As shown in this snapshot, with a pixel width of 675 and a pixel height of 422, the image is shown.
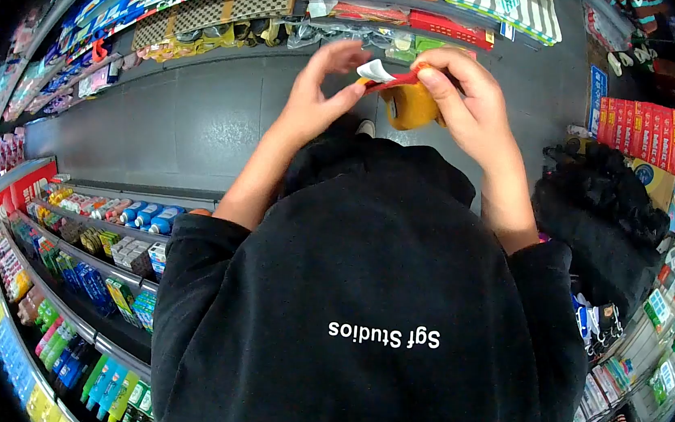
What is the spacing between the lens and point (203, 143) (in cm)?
128.9

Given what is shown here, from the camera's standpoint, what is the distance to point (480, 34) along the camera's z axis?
0.564 metres

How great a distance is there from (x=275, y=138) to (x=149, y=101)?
1.744m

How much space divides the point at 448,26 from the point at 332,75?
2.031 ft

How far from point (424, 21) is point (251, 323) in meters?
0.870

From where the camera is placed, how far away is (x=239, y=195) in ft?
0.966

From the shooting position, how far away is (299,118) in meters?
0.266

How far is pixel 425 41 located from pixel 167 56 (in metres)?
1.274

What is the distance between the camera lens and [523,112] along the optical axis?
1.163 m

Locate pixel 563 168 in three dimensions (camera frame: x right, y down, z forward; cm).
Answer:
(158.7, -31.3, 120.0)

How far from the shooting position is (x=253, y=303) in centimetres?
16.5

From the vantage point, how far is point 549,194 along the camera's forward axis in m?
1.301

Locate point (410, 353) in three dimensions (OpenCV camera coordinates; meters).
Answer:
(0.049, 0.099, 0.146)

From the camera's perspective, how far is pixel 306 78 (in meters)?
0.242

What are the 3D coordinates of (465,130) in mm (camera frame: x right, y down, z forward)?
(106, -68, 180)

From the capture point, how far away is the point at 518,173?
0.205 meters

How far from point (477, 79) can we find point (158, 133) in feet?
5.986
